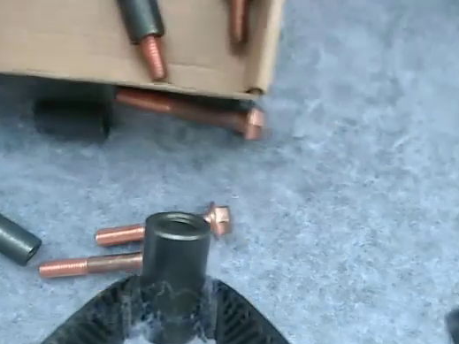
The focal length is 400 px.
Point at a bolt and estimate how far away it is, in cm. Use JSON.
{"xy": [248, 123], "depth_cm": 18.7}
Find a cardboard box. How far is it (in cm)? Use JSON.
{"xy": [63, 39], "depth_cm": 19.5}
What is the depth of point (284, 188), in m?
0.209
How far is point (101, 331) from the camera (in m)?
0.098
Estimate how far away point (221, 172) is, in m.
0.209
